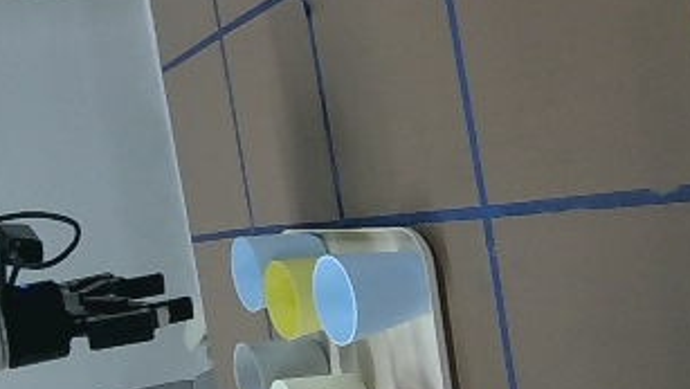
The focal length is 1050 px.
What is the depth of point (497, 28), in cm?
74.7
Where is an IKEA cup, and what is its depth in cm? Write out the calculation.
Position in the image: (367, 293)
Edge pixels: (315, 304), (428, 283)
Apparent size = √((428 - 315)² + (304 - 283)²) = 115 px
True size ≈ 9.8 cm
Depth = focal length × true size / apparent size = 1050 × 9.8 / 115 = 89.5 cm
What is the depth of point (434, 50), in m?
0.83
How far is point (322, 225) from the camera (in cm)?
107.1
